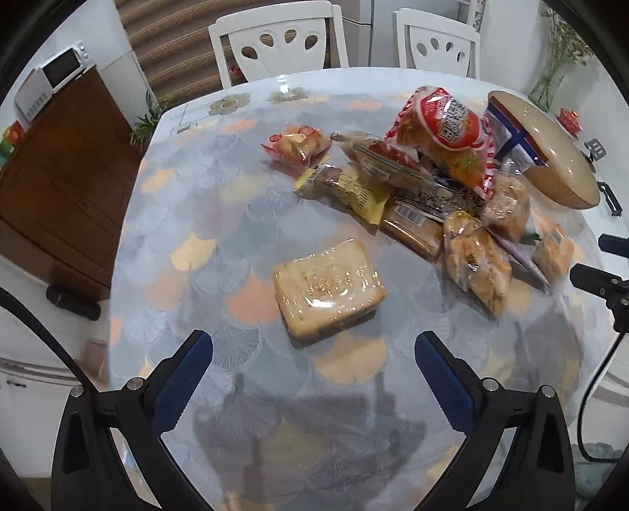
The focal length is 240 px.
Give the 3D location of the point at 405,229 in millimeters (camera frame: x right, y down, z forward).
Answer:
(91, -33, 219)

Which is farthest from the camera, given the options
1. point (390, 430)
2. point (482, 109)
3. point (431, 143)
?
point (482, 109)

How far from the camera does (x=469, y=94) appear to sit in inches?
14.68

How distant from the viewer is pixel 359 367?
0.185 m

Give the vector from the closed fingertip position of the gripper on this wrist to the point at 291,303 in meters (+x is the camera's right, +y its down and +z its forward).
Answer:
(-0.014, -0.005, 0.047)

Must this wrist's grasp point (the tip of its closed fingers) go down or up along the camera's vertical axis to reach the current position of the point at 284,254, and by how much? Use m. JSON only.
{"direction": "up", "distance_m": 0.043}

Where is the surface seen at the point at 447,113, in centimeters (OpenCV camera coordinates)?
(12.9, -14.2, 16.7)

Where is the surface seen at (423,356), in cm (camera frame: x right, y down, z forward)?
(5.1, 4.2, 9.5)

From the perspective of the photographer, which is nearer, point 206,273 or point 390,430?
point 390,430

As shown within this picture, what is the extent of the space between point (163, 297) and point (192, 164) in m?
0.195

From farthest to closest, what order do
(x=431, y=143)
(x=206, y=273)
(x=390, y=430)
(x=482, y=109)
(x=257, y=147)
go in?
(x=482, y=109)
(x=257, y=147)
(x=206, y=273)
(x=431, y=143)
(x=390, y=430)

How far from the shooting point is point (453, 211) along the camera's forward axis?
203 millimetres

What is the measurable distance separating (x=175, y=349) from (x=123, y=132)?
1634mm

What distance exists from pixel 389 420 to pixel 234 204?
0.877 ft

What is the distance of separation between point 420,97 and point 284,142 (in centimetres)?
15.8

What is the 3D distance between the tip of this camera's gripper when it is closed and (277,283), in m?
0.062

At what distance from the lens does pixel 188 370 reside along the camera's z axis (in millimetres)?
81

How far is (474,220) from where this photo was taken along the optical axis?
18.4 cm

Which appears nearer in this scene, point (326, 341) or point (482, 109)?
point (326, 341)

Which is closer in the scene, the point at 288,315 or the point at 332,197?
the point at 288,315

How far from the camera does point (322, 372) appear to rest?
18.5cm

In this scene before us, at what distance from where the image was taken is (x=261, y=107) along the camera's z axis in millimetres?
350

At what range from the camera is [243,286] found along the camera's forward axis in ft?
0.716

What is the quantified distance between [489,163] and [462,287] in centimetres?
12.9

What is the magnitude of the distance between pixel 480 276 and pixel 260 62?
707 millimetres

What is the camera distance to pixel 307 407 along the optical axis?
174 millimetres

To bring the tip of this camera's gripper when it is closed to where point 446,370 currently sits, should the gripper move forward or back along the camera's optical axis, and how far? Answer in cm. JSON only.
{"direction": "back", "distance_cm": 5.7}
